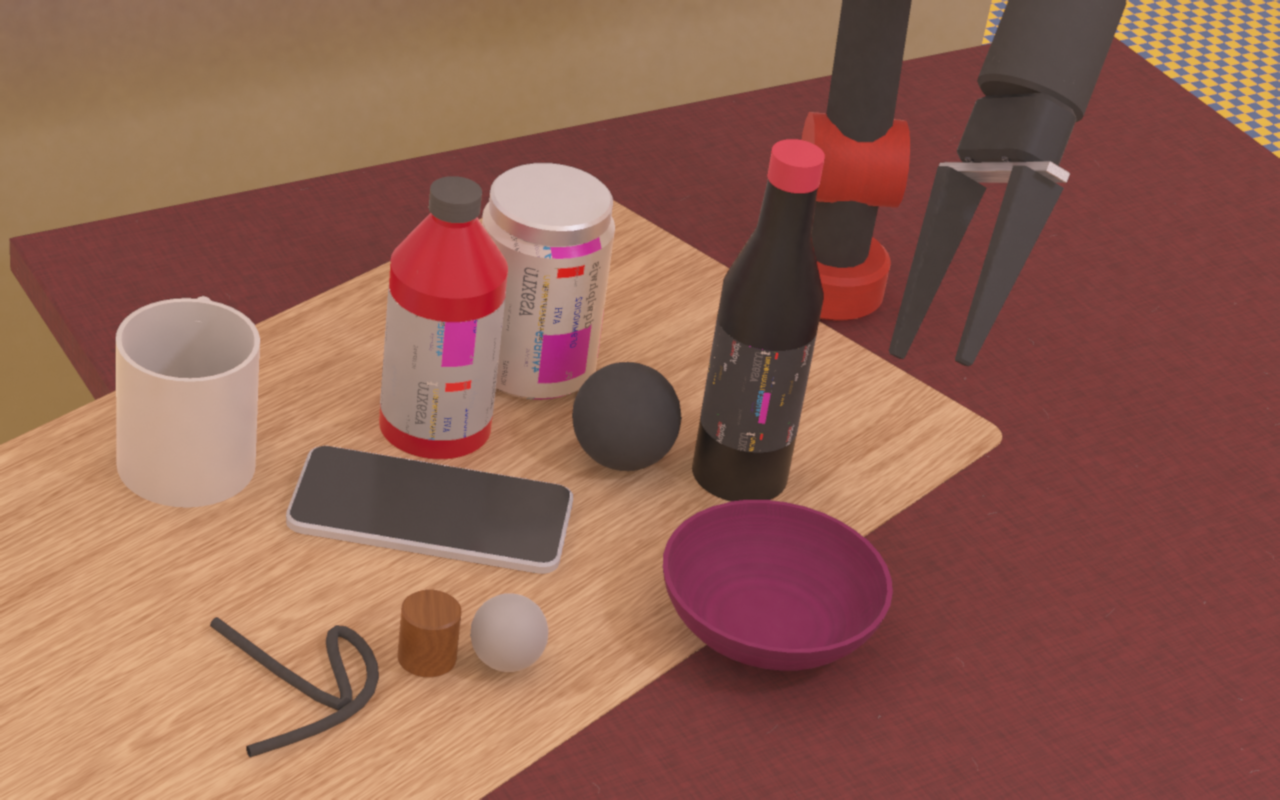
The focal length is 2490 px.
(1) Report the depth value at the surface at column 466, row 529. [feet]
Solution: 4.8
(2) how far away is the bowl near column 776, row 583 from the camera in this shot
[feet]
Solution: 4.8
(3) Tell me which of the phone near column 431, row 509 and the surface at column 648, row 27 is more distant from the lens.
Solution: surface at column 648, row 27
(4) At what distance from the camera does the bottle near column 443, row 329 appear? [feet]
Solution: 4.8
